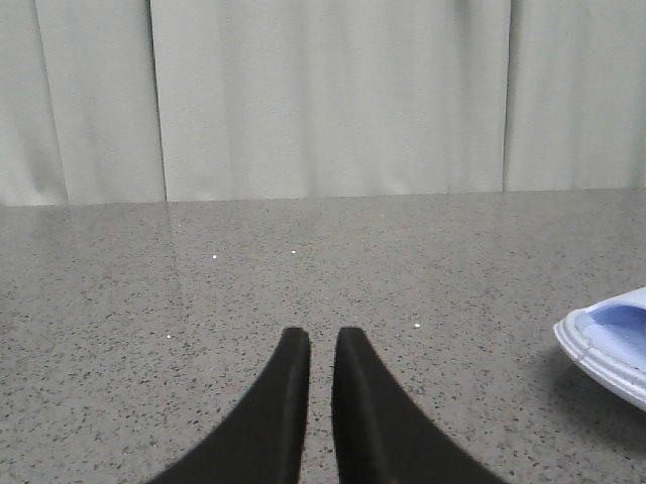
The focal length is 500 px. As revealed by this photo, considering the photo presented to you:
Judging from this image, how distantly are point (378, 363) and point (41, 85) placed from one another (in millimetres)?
616

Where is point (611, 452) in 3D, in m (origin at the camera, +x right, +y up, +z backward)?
(0.131, -0.105, -0.228)

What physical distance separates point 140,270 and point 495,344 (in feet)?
0.964

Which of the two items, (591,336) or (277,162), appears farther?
(277,162)

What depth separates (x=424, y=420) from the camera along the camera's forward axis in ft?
0.253

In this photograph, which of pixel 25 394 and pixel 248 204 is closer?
pixel 25 394

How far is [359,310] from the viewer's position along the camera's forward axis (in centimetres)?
35.8

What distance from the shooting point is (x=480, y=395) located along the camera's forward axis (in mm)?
267

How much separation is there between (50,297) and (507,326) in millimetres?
338

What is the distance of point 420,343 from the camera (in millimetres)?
316

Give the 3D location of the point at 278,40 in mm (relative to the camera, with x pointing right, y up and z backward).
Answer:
(-53, 212, -585)

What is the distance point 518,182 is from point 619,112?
0.521 ft

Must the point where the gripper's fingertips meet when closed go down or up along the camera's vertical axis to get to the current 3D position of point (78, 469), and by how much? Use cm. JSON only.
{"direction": "down", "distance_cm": 7.8}

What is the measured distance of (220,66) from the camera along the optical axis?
577 millimetres

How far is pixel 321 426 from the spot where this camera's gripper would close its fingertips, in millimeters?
149

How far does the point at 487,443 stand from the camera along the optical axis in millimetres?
235

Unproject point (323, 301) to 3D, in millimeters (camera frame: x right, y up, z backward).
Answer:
(0, -60, -371)

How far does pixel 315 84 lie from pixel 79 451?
1.601 ft

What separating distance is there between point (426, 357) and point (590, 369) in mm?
92

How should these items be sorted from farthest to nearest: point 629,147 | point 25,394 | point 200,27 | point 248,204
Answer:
point 629,147
point 248,204
point 200,27
point 25,394

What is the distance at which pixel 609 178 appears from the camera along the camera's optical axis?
684 mm

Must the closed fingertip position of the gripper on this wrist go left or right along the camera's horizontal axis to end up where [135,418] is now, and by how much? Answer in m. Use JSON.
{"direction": "left", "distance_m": 0.095}

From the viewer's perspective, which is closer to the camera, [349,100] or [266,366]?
[266,366]

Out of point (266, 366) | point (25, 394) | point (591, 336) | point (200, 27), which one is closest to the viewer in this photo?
point (266, 366)

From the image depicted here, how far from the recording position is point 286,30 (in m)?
0.585

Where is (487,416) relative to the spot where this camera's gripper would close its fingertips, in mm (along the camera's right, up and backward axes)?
(82, -65, -136)

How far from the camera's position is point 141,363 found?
11.88 inches
